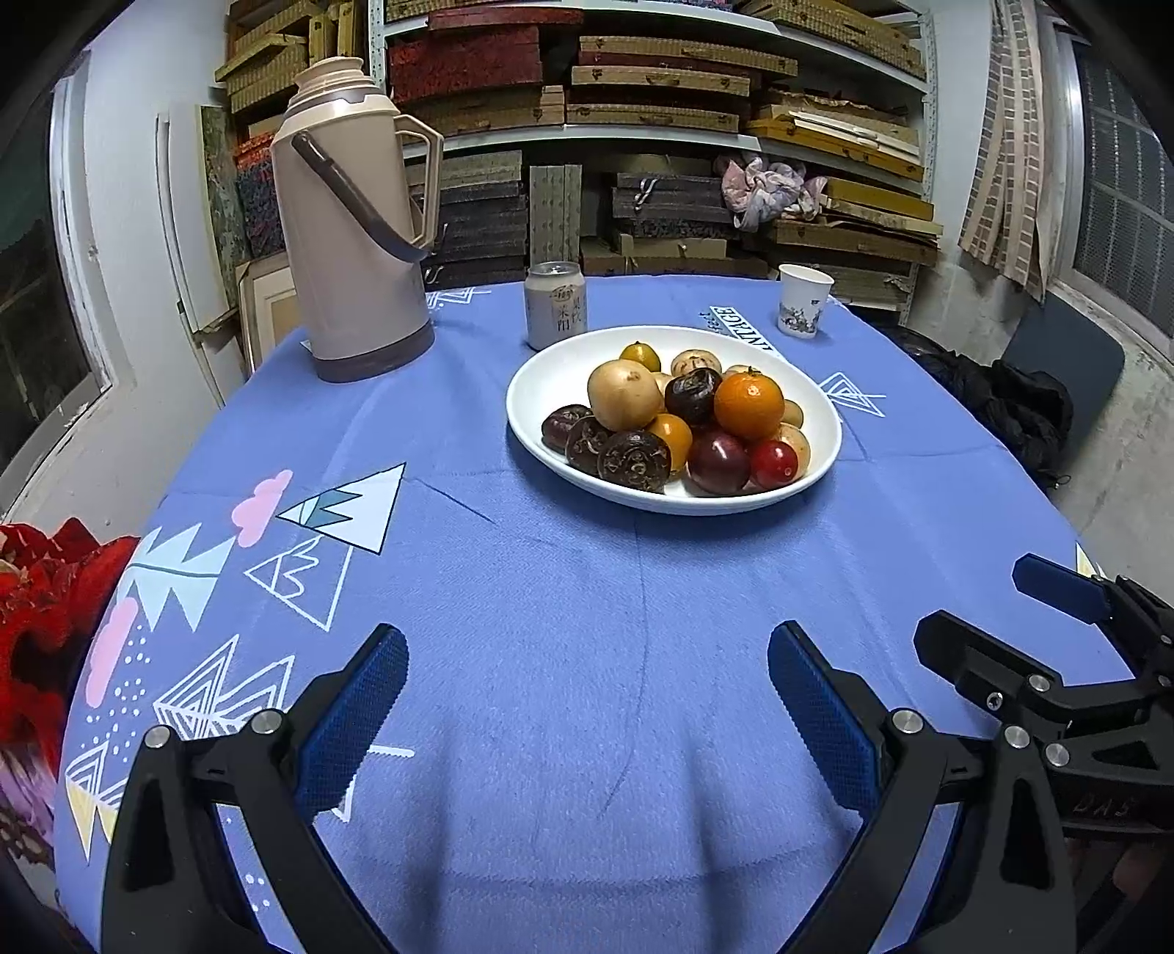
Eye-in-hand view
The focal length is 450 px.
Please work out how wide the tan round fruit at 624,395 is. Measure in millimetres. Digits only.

42

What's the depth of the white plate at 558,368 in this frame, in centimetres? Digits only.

39

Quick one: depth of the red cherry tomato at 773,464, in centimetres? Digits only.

25

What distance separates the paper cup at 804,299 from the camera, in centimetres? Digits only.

47

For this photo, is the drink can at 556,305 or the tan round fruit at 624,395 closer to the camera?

tan round fruit

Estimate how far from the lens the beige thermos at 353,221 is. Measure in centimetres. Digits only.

34

